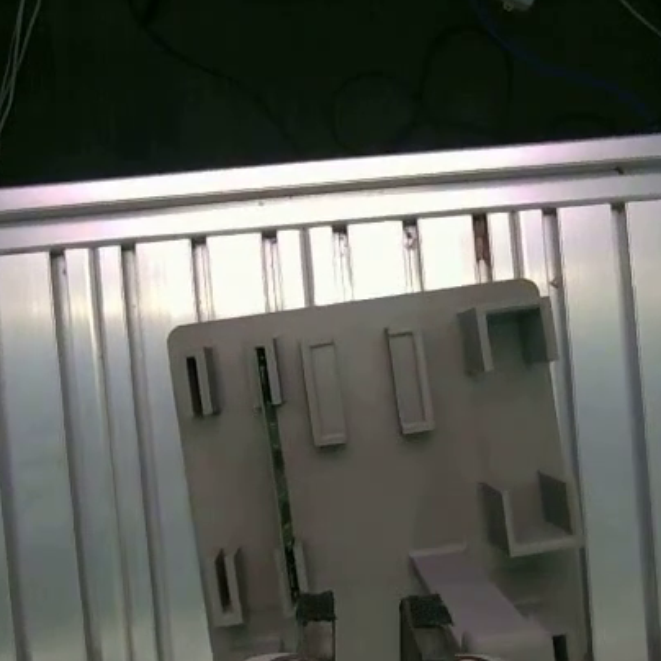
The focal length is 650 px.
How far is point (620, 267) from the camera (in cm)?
37.0
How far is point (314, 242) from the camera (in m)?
0.365
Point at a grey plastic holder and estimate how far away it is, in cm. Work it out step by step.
Position in the image: (416, 458)
Endpoints: (195, 523), (565, 473)
Size in the image = sqrt((565 - 195)**2 + (523 - 473)**2) = 373 px
True size ~ 20.7 cm
Depth = focal length * true size / size in the image = 650 * 20.7 / 373 = 36.1 cm
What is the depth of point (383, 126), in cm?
118.3
